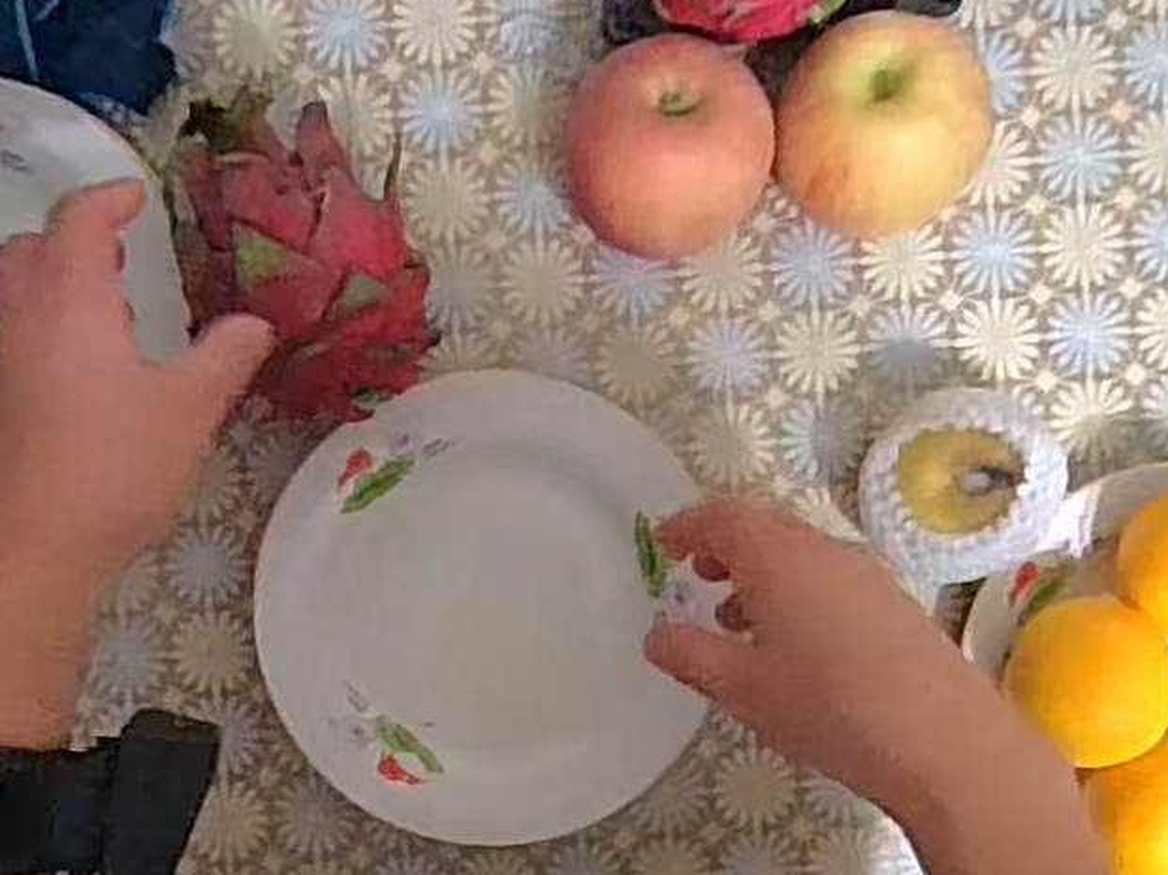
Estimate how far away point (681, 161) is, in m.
0.479
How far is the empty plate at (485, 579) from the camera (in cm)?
54.2
